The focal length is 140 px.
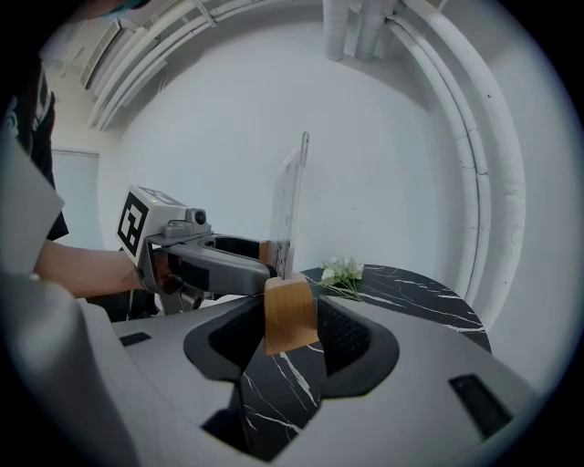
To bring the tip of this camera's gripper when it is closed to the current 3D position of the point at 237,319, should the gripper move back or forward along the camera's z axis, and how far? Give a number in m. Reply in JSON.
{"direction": "back", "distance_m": 0.035}

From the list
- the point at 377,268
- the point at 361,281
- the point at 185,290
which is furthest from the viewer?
the point at 377,268

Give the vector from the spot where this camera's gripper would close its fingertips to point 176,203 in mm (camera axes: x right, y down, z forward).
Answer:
(-141, -88, 37)

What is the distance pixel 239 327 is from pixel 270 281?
0.130 ft

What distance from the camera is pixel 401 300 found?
33.9 cm

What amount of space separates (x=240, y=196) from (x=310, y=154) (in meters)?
0.428

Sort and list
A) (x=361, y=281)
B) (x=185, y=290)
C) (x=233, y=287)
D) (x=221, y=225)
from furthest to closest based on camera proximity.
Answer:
1. (x=221, y=225)
2. (x=361, y=281)
3. (x=185, y=290)
4. (x=233, y=287)

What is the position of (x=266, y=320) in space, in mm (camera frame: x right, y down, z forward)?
(-20, 68, 93)

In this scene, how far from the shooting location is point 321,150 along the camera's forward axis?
0.621 metres

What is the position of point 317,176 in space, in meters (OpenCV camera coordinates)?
(0.119, -0.270, 0.648)

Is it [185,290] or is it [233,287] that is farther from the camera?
[185,290]

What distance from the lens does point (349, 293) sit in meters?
0.457

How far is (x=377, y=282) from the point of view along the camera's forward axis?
1.555ft

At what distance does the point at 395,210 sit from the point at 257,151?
2.551 ft

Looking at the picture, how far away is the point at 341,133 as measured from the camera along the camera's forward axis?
59.0 cm

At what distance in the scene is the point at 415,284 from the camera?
0.385m

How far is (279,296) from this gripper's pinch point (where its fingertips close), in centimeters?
1.2

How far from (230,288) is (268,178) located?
66.4 cm

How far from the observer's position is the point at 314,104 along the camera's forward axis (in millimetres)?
578

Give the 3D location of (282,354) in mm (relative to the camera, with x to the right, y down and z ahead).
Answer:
(-26, 299, 268)

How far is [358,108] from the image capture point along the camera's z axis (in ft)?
1.798

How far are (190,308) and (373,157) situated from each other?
832 millimetres

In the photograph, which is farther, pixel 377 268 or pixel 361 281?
pixel 377 268

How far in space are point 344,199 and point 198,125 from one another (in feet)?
3.429

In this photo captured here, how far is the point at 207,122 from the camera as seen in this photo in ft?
2.192

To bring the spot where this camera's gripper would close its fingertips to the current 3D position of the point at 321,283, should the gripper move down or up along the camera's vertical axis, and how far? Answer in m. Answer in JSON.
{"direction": "down", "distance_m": 0.162}

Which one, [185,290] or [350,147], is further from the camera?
[350,147]
